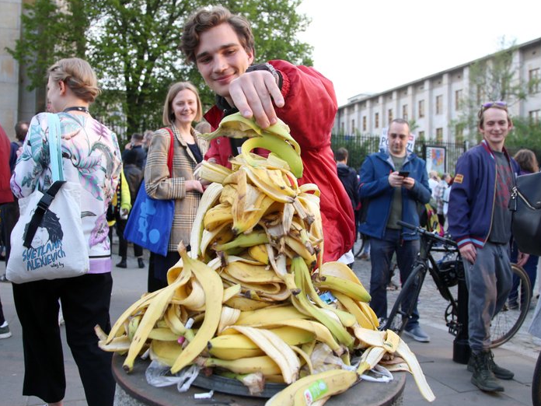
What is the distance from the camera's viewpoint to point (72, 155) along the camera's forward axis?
2520 mm

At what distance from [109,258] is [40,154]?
68 cm

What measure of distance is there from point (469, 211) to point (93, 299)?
2982mm

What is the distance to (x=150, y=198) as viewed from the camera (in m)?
3.79

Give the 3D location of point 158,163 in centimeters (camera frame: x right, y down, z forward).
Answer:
(-89, -31, 378)

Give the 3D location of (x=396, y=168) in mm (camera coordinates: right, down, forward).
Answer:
(1336, -368, 5205)

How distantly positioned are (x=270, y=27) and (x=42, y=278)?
20.3 metres

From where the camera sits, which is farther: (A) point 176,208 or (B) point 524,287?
(B) point 524,287

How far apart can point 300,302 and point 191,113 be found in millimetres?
2884

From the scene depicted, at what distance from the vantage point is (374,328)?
1.65 metres

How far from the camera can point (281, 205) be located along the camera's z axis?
1.46 metres

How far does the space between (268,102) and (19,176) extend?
1.66 metres

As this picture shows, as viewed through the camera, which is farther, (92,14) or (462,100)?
(462,100)

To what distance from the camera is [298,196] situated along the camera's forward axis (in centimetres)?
153

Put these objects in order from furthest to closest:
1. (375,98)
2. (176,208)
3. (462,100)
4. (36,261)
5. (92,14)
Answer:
(375,98), (462,100), (92,14), (176,208), (36,261)

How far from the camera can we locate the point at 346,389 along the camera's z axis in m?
1.26

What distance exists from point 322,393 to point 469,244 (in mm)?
3093

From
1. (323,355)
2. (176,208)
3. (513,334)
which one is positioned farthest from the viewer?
(513,334)

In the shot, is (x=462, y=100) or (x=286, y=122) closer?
(x=286, y=122)

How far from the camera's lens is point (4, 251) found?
27.1 feet

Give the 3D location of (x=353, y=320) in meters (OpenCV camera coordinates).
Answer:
(0.25, 0.36, 1.48)

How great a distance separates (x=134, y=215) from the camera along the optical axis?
388 centimetres

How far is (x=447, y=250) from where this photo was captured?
4433 millimetres
